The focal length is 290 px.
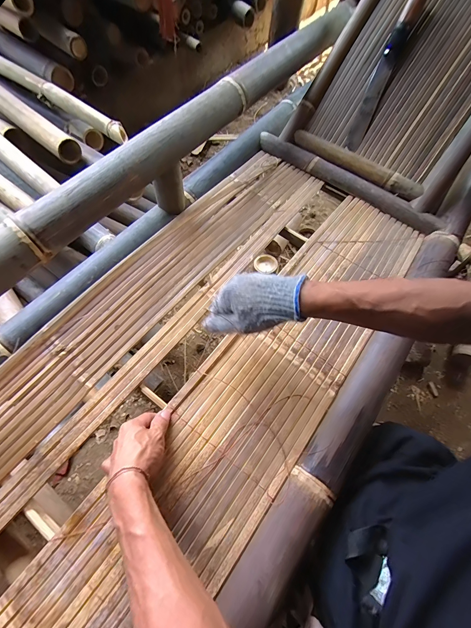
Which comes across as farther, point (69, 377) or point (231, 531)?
point (69, 377)

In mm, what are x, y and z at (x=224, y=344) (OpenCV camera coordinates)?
(-19, 52, 495)

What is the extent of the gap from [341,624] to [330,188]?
787 millimetres

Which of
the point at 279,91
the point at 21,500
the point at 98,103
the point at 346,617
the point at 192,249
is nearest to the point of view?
the point at 346,617

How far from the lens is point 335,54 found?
2.202ft

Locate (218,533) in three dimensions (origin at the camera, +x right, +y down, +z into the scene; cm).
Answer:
(-2.3, 29.3, 38.0)

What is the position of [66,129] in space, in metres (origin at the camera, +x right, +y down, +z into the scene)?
(-0.465, -0.506, 0.806)

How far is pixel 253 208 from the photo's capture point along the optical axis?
64.4 cm

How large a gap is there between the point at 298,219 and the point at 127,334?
756mm

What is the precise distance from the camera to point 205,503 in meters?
0.394

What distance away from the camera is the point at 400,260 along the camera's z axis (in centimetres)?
61.2

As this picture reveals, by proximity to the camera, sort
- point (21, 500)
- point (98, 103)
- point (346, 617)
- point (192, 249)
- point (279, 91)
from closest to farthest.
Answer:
1. point (346, 617)
2. point (21, 500)
3. point (192, 249)
4. point (98, 103)
5. point (279, 91)

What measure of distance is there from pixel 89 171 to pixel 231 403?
1.376 ft

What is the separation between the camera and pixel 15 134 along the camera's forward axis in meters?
0.785

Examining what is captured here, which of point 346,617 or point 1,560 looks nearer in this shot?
point 346,617

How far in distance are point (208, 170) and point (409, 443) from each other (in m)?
0.652

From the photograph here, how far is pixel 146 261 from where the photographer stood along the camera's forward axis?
559mm

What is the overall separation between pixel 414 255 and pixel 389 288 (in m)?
0.356

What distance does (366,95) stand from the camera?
2.204 feet

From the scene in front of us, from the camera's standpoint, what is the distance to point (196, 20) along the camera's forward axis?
110.3 cm

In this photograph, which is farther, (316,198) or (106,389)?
(316,198)

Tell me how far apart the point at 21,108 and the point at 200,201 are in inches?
20.71

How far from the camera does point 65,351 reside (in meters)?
0.477
